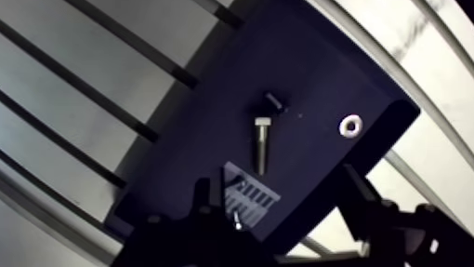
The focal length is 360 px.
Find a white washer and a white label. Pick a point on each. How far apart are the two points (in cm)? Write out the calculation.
White washer: pixel (348, 125), depth ≈ 24.2 cm
White label: pixel (250, 196), depth ≈ 26.5 cm
Offset across the image ≈ 8.7 cm
Depth offset = 26.5 - 24.2 = 2.3 cm
Straight-line distance = √(offset across the image² + depth offset²) = √(8.7² + 2.3²) = 9.0 cm
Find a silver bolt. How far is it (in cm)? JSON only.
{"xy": [262, 145], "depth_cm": 23.7}
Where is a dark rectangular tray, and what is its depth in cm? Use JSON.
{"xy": [198, 131], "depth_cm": 24.6}
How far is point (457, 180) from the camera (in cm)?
26.2
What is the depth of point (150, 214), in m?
0.275
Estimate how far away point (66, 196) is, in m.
0.281
